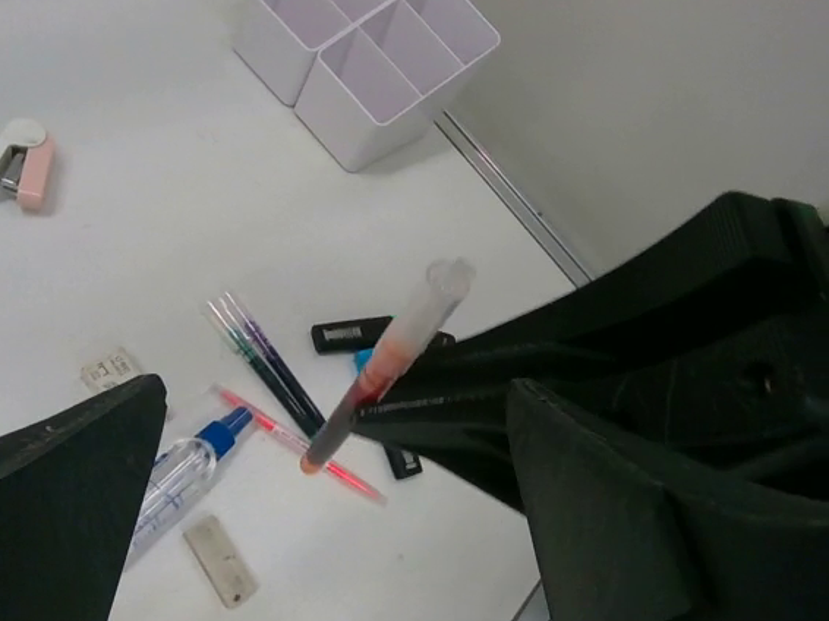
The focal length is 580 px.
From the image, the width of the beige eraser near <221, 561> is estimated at 0.02m.
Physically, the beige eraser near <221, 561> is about 0.06m in length.
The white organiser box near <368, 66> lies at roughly 0.55m from the camera.
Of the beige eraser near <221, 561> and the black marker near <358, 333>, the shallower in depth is the beige eraser.
